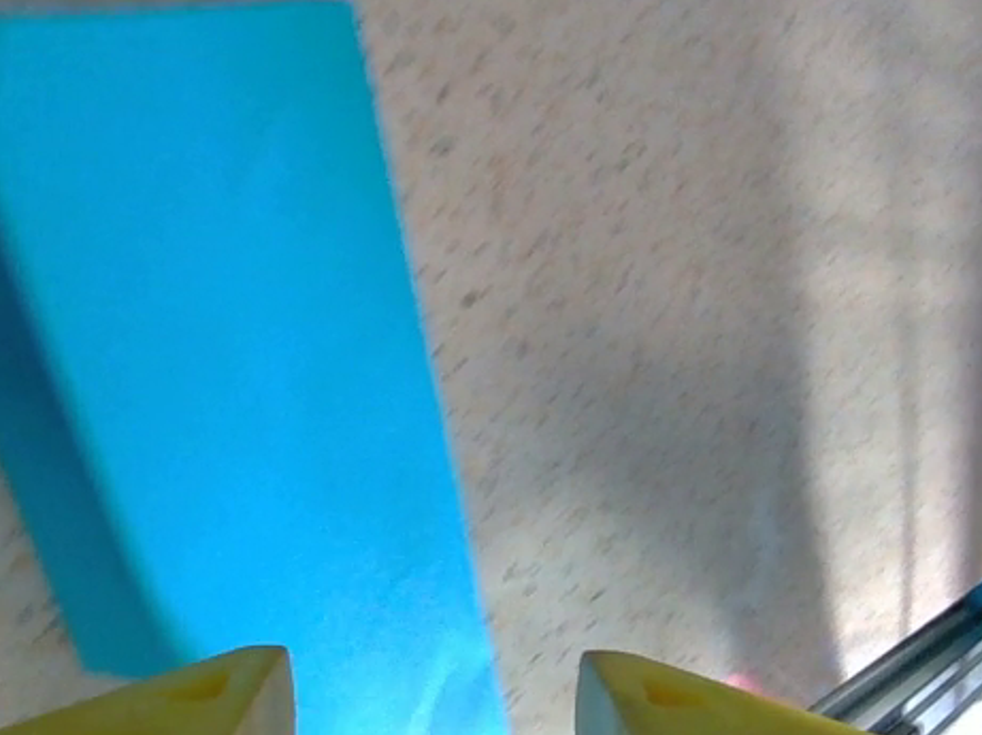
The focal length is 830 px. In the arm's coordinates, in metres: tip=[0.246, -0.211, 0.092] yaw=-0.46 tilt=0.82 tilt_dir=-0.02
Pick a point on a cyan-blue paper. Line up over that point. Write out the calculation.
Cyan-blue paper: pixel (145, 209)
Spot straight below the gripper: (190, 558)
Gap right in the picture ≈ -0.005 m
Gap up in the picture ≈ 0.055 m
Picture right, in the arm's axes = (cos(yaw), sin(yaw)) = (cos(-0.46), sin(-0.46)) = (0.896, -0.444)
Picture up, in the arm's axes = (-sin(yaw), cos(yaw)) = (0.444, 0.896)
Move = gap right × picture right + gap up × picture up = -0.005 × (0.896, -0.444) + 0.055 × (0.444, 0.896) = (0.020, 0.052) m
Target = tip + move = (0.246, -0.211) + (0.020, 0.052) = (0.266, -0.159) m
Distance to move = √(0.020² + 0.052²) = 0.056 m
Lined up already (within 0.02 m)? 0.056 ≥ 0.02, so no
